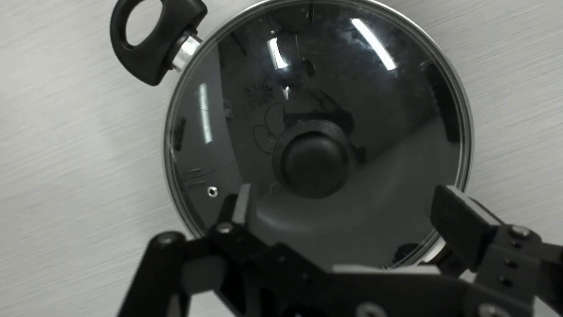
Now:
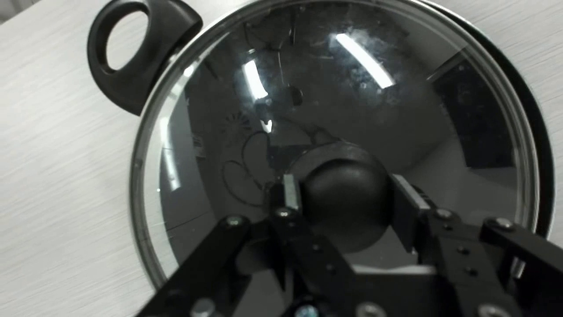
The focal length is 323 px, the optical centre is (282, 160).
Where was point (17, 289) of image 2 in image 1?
[32, 227]
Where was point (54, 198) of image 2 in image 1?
[66, 151]
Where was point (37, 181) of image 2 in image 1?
[51, 135]
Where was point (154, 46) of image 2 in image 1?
[167, 29]
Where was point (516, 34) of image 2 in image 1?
[469, 37]
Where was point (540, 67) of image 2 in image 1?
[485, 66]
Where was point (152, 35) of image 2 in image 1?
[165, 19]
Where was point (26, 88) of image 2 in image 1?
[42, 51]
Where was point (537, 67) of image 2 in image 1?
[483, 66]
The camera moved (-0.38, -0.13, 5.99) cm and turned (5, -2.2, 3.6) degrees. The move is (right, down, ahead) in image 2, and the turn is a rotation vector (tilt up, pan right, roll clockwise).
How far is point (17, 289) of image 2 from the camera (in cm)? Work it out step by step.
In image 1: (32, 227)
Lens distortion: small
Without the rotation = (32, 227) rotated by (-5, 2.2, -3.6) degrees = (51, 270)
Shift in x = 51 - 17 = 34 px
Pixels from centre = 51 - 282 = -231 px
Depth = (focal length * move right - pixels from centre * move ahead) / shift = (323 * (-0.38) - (-231) * 5.99) / 34 = (-122.74 - (-1383.69)) / 34 = 1260.95 / 34 = 37.1 cm
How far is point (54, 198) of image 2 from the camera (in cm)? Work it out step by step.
In image 1: (66, 151)
Lens distortion: small
Without the rotation = (66, 151) rotated by (-5, 2.2, -3.6) degrees = (84, 192)
Shift in x = 84 - 54 = 30 px
Pixels from centre = 84 - 282 = -198 px
Depth = (focal length * move right - pixels from centre * move ahead) / shift = (323 * (-0.38) - (-198) * 5.99) / 30 = (-122.74 - (-1186.02)) / 30 = 1063.28 / 30 = 35.4 cm
